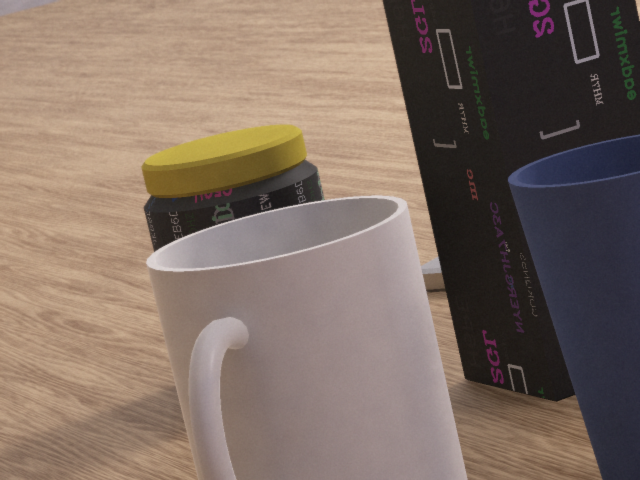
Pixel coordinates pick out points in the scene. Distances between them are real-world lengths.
Going straight from the spot at (x=1, y=79) to the spot at (x=282, y=120) covers 33.6 in.
Weighing the spot at (x=9, y=112) against the spot at (x=149, y=206) for camera distance, the nearer is the spot at (x=149, y=206).
As the crow flies, the spot at (x=149, y=206) to the spot at (x=9, y=112) is 51.8 in.
From where the picture was taken, the spot at (x=157, y=470) is about 41.1 in away.
The camera's distance to the spot at (x=600, y=146) comes out to 35.3 in.
The camera sees the spot at (x=282, y=120) at a depth of 77.3 in.
